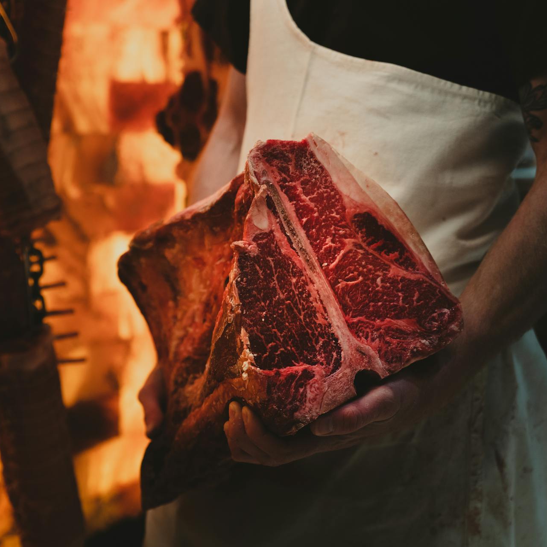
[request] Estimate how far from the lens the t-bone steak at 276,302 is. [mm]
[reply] 532 mm
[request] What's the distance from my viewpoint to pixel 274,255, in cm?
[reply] 54.2 cm
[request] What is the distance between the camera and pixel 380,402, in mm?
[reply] 528 mm
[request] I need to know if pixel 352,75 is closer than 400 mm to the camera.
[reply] no
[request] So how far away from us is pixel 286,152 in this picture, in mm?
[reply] 569 mm
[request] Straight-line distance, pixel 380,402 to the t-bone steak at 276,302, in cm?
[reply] 10.8 cm
